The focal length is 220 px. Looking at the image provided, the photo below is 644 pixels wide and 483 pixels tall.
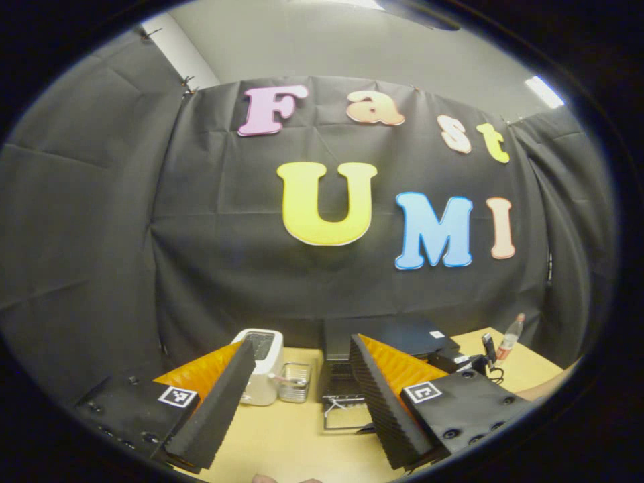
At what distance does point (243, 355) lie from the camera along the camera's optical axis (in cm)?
11.3

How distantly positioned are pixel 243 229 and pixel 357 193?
438 millimetres

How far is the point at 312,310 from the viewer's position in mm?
743

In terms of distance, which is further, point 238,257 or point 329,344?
point 238,257

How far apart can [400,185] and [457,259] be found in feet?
1.358

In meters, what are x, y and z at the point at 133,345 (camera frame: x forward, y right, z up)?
(0.437, -0.640, -0.416)

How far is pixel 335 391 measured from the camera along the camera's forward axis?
1.432 ft

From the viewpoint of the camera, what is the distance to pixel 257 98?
30.31 inches

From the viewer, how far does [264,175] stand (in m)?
0.752

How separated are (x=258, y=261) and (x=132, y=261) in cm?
47.0

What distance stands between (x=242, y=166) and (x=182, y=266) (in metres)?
0.508

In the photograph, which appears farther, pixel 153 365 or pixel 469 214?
pixel 469 214

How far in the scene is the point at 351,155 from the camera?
2.544 feet

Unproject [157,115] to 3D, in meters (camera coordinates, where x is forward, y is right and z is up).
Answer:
(0.564, -0.691, 0.648)

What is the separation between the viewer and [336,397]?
40.2cm

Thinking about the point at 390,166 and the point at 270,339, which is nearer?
the point at 270,339

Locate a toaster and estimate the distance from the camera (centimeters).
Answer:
(263,359), 41.8 centimeters

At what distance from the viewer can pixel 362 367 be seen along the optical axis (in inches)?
4.22
